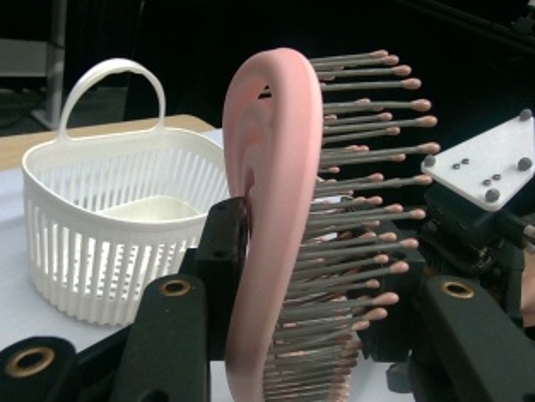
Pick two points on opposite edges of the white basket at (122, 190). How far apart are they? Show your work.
True size ~ 15.8 cm
Edges: (37, 290), (165, 127)
Apparent size = sqrt((165 - 37)**2 + (290 - 127)**2) = 207 px
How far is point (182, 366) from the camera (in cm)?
5.2
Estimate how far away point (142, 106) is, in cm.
168.7
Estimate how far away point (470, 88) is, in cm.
113.6
